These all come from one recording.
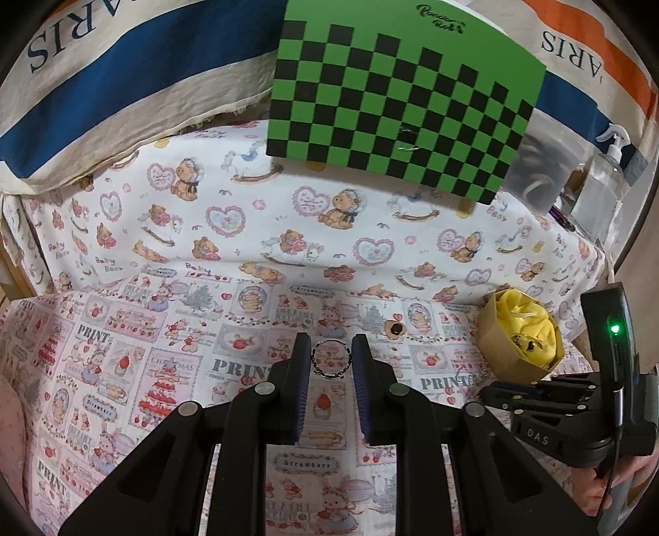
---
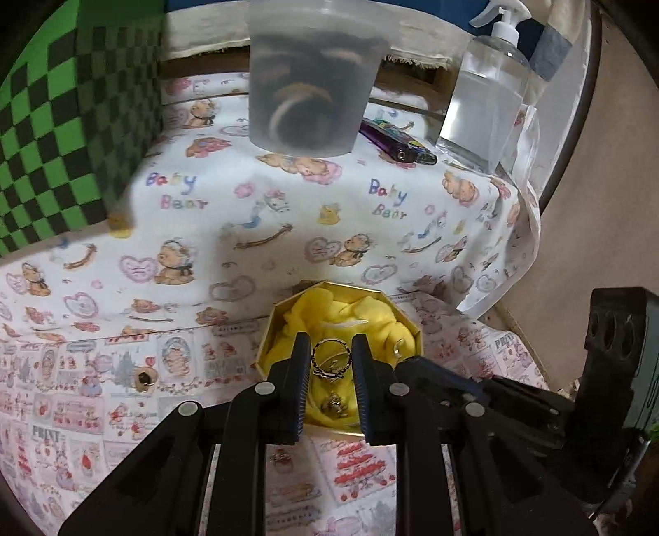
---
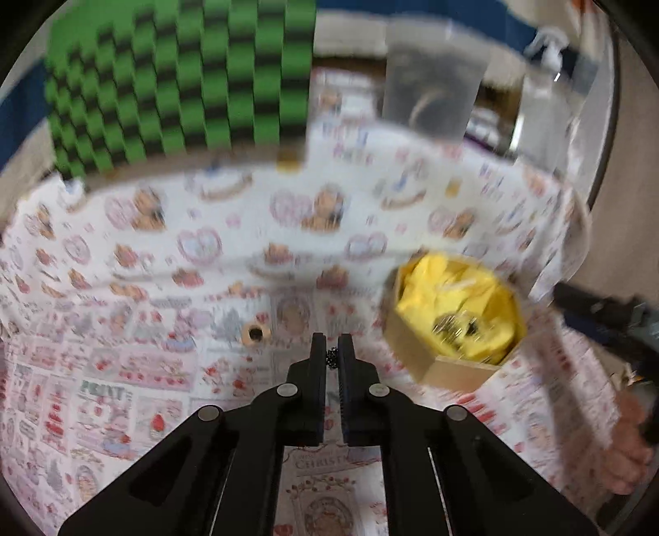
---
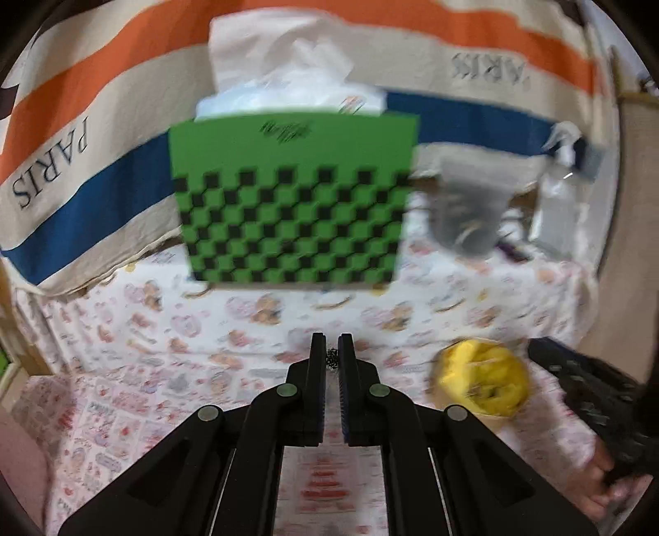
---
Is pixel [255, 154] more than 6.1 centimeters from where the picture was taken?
yes
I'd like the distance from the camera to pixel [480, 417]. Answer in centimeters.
I'd say 18.5 centimeters.
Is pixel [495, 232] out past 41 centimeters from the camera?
no
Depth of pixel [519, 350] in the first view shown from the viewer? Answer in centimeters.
Approximately 19.6 centimeters.
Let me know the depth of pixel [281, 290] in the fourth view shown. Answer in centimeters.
I'd say 22.7 centimeters.
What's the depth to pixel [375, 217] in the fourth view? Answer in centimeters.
It's 17.4 centimeters away.
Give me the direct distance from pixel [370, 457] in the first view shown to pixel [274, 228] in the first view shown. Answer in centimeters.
The distance is about 19.5 centimeters.
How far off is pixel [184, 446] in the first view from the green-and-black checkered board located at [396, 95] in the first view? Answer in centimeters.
It comes to 18.2 centimeters.
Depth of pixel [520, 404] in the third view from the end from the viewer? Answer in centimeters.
Roughly 10.9 centimeters from the viewpoint.
